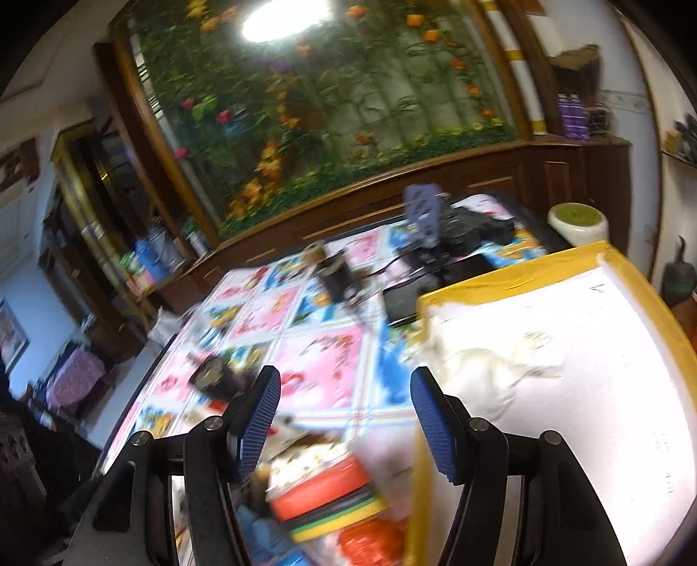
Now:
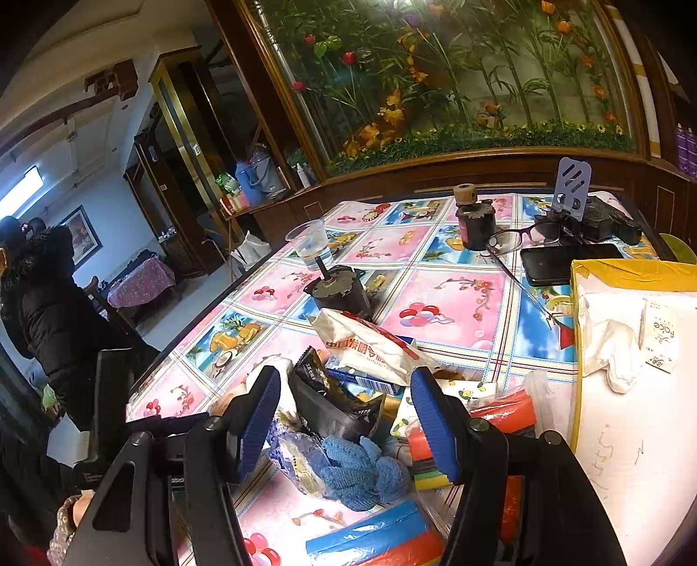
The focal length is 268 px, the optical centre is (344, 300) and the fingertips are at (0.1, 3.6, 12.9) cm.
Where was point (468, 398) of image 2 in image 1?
[320, 462]
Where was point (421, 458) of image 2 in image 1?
[297, 514]
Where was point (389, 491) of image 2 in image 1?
[268, 546]
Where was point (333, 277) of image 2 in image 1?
[207, 368]
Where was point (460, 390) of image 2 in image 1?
[315, 455]
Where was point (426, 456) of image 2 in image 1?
[305, 510]
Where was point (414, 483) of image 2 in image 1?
[291, 537]
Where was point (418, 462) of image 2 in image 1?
[294, 519]
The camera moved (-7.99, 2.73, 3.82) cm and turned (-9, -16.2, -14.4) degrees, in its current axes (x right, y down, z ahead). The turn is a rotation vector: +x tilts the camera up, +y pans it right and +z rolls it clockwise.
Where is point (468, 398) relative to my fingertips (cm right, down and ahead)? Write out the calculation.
Same point in image 1: (320, 462)
Lens distortion: too large to triangulate
Depth ≈ 16.9 cm
Right of the camera ≈ 9.0 cm
Down from the camera ≈ 7.0 cm
Offset = (right, down, depth) − fingertips = (9.0, 7.0, 16.9) − (0.1, 3.6, 12.9) = (8.9, 3.4, 4.0) cm
Is that point where the fingertips would close? no
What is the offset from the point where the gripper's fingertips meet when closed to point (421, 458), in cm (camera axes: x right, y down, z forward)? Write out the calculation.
Same point in image 1: (297, 514)
Lens distortion: too large to triangulate
Depth ≈ 14.1 cm
Right of the camera ≈ 4.8 cm
Down from the camera ≈ 9.8 cm
Offset = (right, down, depth) − fingertips = (4.8, 9.8, 14.1) − (0.1, 3.6, 12.9) = (4.7, 6.2, 1.2) cm
Is that point where the fingertips would close? no
